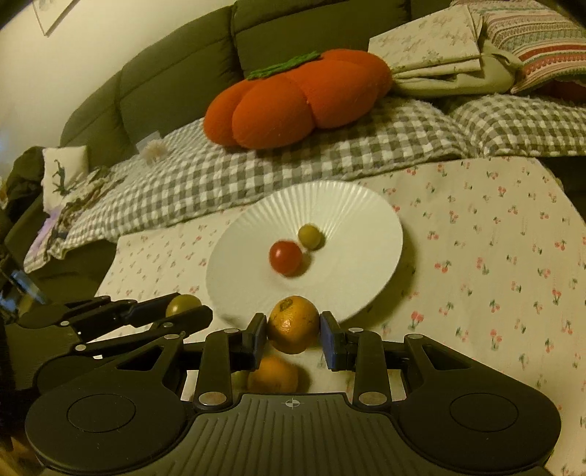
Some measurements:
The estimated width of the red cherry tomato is 1.4 inches.
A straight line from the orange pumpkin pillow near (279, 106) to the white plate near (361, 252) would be 9.5 inches long.
